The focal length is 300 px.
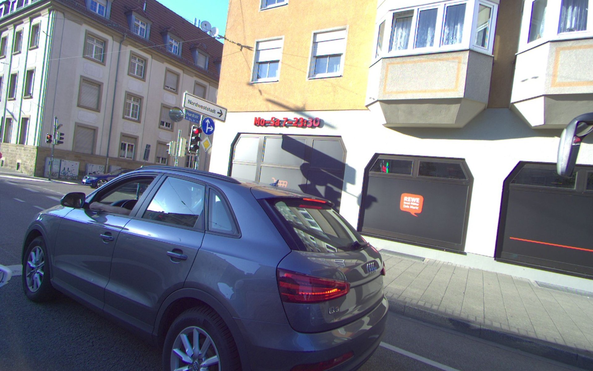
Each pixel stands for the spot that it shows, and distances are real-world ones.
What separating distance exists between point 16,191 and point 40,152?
35.8ft

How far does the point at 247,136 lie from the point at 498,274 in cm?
917

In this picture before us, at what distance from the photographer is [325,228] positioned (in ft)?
8.81

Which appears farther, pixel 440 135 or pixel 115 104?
pixel 115 104

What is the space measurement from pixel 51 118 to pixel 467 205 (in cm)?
2615

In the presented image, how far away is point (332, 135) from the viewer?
33.0 feet

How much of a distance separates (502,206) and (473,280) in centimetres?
229

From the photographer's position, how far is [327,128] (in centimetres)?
1018

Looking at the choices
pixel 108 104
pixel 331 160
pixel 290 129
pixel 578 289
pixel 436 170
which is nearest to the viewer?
pixel 578 289

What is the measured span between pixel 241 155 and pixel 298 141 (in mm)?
2603

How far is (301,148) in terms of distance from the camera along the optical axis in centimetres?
1072

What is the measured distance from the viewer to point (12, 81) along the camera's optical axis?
2443 cm

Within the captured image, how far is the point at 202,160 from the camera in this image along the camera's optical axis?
107 feet

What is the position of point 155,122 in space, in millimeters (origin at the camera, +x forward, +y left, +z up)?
(27956, 13020, 6252)

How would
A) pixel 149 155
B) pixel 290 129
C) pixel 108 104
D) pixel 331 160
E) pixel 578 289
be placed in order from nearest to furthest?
pixel 578 289, pixel 331 160, pixel 290 129, pixel 108 104, pixel 149 155

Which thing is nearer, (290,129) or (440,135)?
(440,135)

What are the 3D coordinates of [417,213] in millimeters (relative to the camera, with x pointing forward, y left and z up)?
(8748, -3433, -543)

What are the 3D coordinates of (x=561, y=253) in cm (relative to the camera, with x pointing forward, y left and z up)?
(717, -620, -134)

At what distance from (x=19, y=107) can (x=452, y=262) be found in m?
30.2

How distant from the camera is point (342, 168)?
32.6ft

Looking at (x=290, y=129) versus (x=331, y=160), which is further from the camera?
(x=290, y=129)

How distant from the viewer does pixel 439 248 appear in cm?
831

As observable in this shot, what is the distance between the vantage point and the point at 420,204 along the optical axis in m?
8.72
